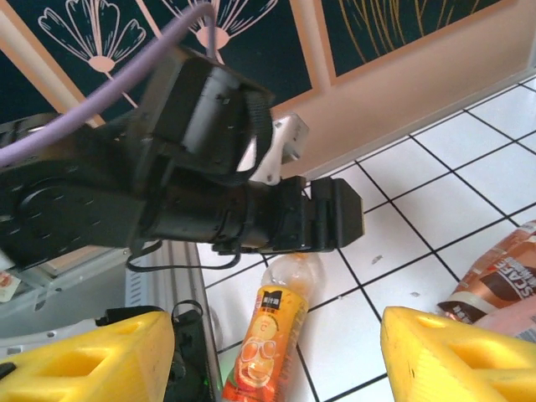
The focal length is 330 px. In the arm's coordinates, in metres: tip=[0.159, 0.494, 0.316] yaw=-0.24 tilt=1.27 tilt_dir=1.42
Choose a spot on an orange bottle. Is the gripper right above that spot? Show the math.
Orange bottle: pixel (272, 339)
Spot straight below the gripper: below the picture
Error right in the picture ≈ -0.073 m
Error up in the picture ≈ 0.104 m
Picture right, in the arm's axes = (cos(yaw), sin(yaw)) = (cos(-0.24), sin(-0.24)) = (0.971, -0.238)
Picture up, in the arm's axes = (-sin(yaw), cos(yaw)) = (0.238, 0.971)
Move = error right × picture right + error up × picture up = -0.073 × (0.971, -0.238) + 0.104 × (0.238, 0.971) = (-0.046, 0.118) m
New position = tip + move = (0.159, 0.494) + (-0.046, 0.118) = (0.113, 0.612) m
Length of the move = √((-0.046)² + 0.118²) = 0.127 m
Lined up (within 0.02 m)? 0.127 ≥ 0.02, so no
